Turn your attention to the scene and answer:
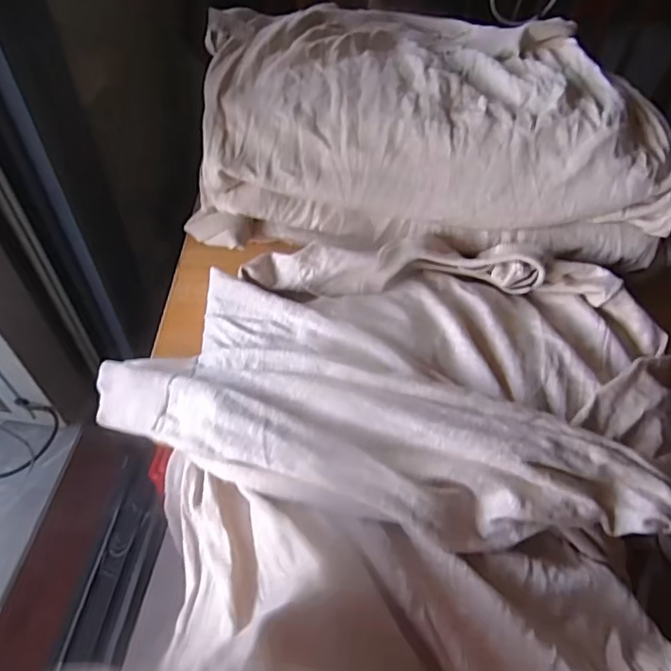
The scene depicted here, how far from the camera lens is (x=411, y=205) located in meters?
0.516

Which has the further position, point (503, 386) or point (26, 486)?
point (26, 486)

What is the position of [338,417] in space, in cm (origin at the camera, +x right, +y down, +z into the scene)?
(0.3, 6.2, 43.3)

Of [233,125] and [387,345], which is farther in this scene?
[233,125]

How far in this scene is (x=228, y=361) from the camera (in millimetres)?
472

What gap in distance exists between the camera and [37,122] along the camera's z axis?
1.469ft

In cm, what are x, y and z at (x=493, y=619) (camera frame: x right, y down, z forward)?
(10.3, 18.3, 37.4)

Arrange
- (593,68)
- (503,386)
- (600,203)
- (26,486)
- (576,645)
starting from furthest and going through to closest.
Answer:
(26,486)
(593,68)
(600,203)
(503,386)
(576,645)

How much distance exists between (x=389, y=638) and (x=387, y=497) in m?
0.084

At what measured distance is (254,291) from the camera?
1.669 feet

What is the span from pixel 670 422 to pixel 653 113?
316 millimetres

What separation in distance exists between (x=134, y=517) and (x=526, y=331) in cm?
73.9

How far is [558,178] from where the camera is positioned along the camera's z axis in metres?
0.505

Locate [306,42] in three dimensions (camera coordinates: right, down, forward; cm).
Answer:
(-2.9, -30.0, 54.4)

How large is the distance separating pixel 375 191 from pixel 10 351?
25.02 inches

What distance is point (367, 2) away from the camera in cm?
92.6

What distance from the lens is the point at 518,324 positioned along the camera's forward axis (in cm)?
48.8

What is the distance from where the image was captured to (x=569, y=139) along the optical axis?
0.503 meters

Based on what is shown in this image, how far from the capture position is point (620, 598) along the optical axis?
0.407 metres

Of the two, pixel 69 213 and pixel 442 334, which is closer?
pixel 442 334

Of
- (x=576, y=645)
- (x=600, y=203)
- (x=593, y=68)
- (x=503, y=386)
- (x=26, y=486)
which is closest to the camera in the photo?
(x=576, y=645)

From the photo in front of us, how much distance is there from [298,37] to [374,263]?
0.264m

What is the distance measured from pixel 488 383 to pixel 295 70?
0.355m
